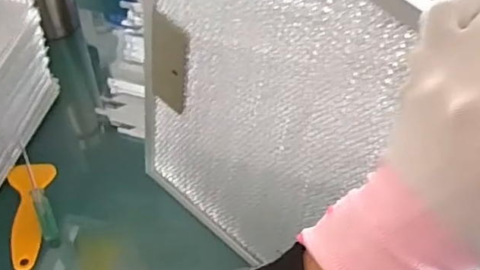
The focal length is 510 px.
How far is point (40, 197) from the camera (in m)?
0.521
